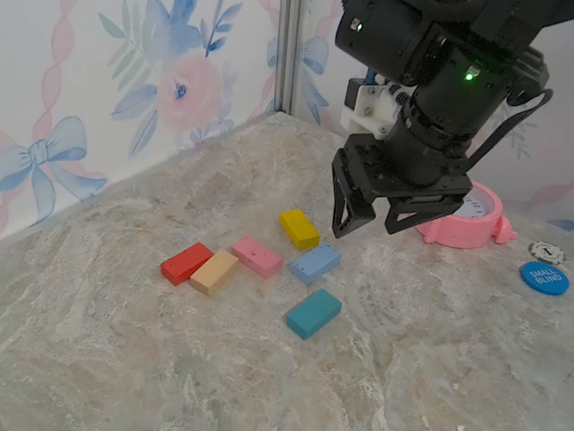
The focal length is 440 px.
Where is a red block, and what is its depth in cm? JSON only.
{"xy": [175, 268], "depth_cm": 52.2}
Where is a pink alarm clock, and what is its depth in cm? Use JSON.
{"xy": [476, 224], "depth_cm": 55.1}
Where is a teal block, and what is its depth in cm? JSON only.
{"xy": [315, 312], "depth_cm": 47.3}
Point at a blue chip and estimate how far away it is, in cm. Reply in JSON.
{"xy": [546, 280], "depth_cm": 52.4}
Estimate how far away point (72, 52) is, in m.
0.573
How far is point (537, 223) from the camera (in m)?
0.612
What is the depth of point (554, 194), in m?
0.650
